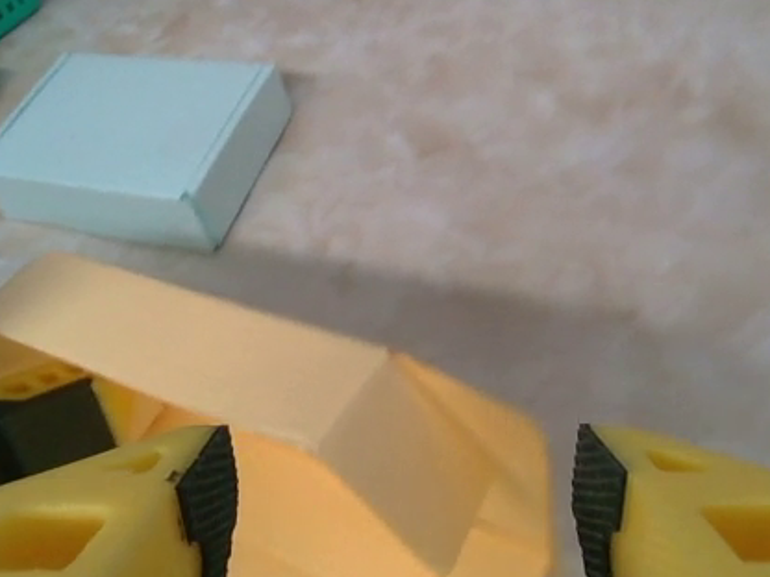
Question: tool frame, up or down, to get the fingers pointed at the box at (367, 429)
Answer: Move down.

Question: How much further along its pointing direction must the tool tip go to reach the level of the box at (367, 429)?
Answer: About 0.070 m, forward only.

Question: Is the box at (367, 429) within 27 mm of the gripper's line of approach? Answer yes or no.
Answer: No

